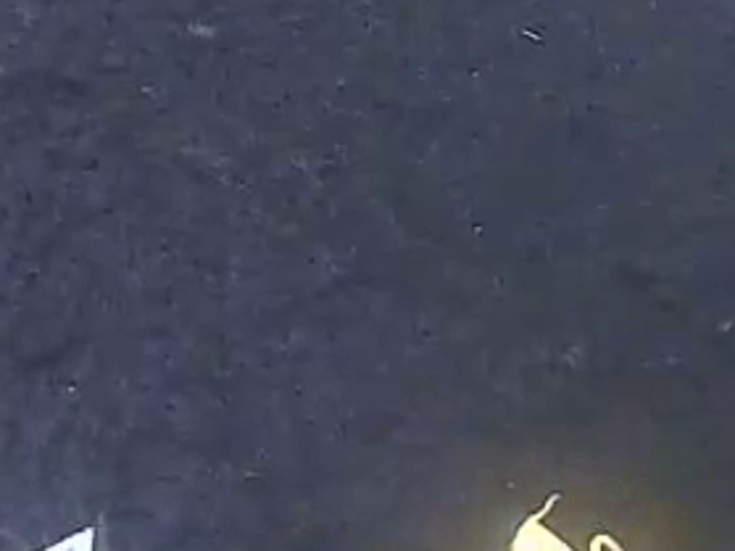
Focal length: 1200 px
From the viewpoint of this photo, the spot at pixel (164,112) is 23.1 centimeters away.
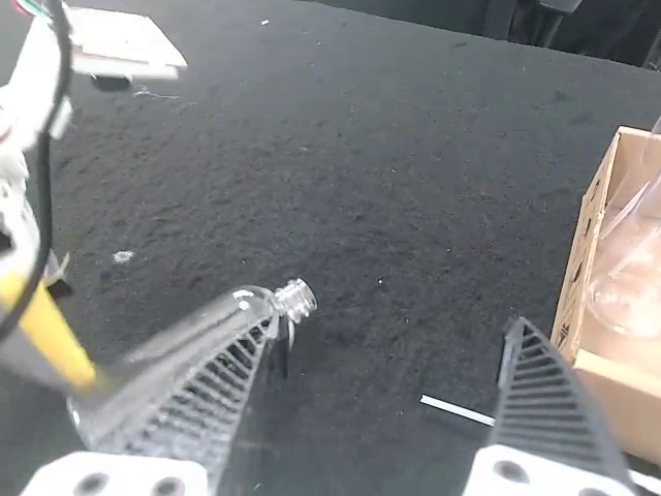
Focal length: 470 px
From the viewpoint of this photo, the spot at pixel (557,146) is 31.3 centimeters away.
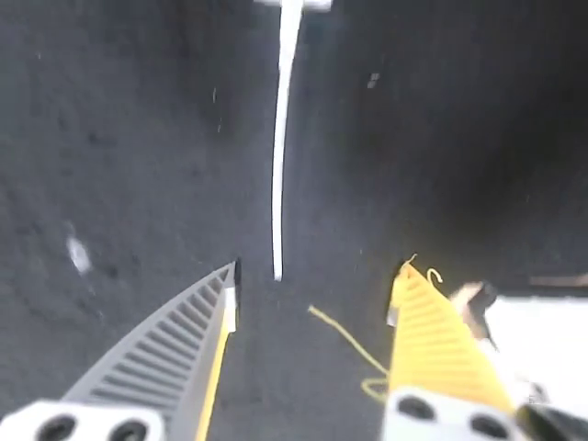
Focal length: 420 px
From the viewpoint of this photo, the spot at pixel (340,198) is 16.9 centimeters away.
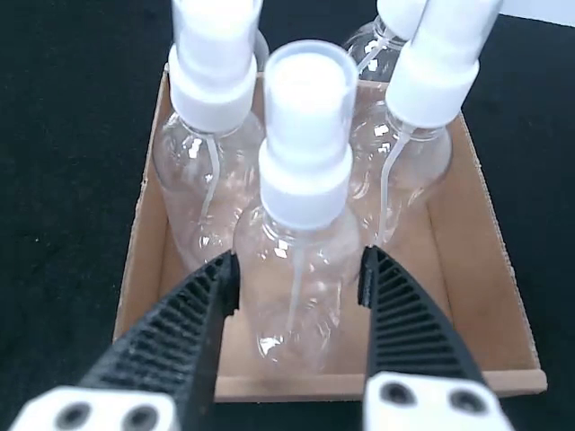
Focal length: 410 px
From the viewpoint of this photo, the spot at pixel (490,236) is 18.5 centimeters away.
